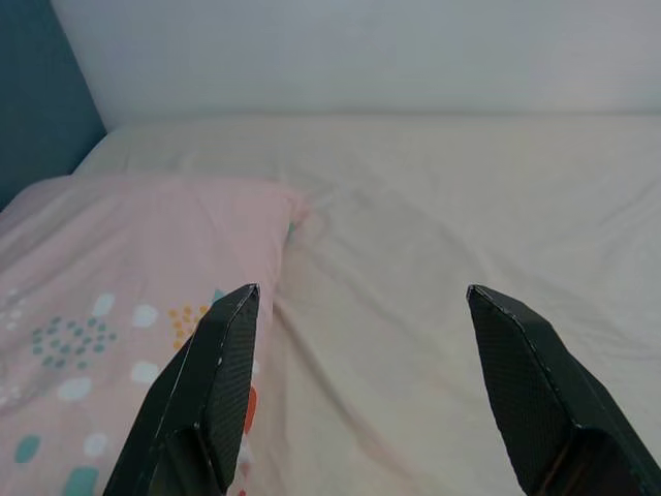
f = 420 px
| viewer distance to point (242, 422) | 92 mm |
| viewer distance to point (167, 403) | 72 mm |
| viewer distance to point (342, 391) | 436 mm |
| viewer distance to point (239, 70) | 825 mm |
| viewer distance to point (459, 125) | 846 mm |
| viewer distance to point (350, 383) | 442 mm |
